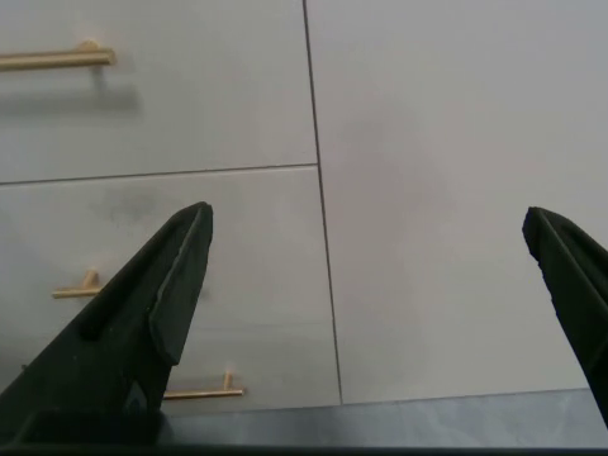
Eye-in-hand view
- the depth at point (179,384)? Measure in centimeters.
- 59.3 centimetres
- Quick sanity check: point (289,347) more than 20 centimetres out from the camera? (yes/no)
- Yes
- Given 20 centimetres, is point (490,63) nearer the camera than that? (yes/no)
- No
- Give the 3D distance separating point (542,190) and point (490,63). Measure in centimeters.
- 13.8 centimetres
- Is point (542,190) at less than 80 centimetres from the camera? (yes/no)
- Yes
